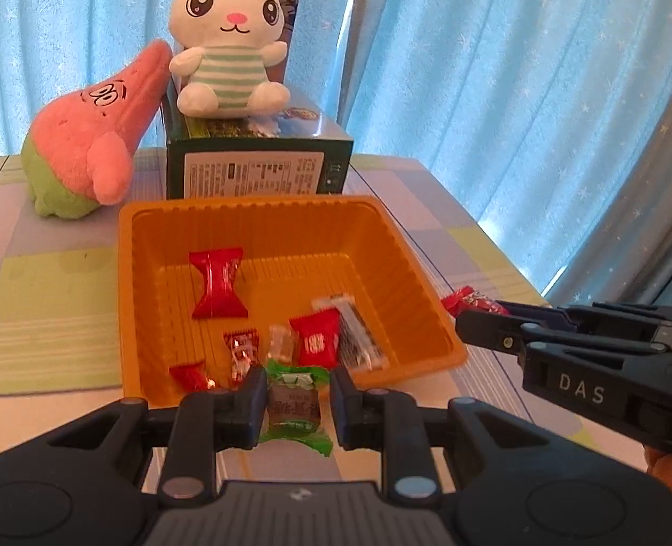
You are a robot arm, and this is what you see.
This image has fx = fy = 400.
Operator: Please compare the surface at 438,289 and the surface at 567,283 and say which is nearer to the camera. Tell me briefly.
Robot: Closer: the surface at 438,289
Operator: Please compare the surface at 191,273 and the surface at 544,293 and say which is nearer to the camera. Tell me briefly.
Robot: Closer: the surface at 191,273
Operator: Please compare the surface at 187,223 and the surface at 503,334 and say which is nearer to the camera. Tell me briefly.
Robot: Closer: the surface at 503,334
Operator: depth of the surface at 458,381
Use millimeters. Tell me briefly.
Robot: 378 millimeters.
